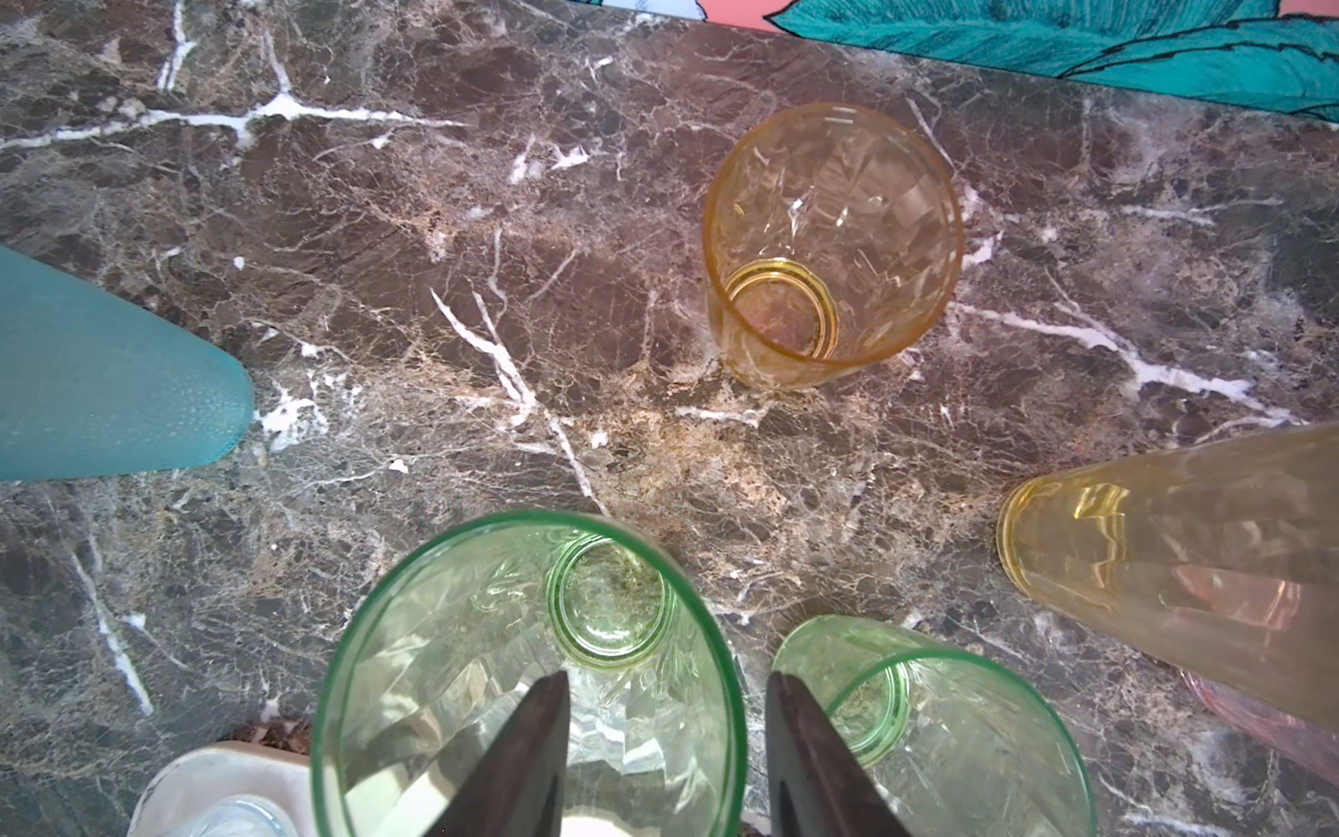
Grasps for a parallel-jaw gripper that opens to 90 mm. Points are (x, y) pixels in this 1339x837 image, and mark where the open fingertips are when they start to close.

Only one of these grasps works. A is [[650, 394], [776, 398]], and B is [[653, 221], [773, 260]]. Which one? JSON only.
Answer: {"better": "B", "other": "finger_hits_object"}

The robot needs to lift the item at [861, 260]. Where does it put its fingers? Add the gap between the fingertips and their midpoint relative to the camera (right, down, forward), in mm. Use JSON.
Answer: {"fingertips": [[798, 319], [844, 434]], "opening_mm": 44, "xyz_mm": [60, -19, 177]}

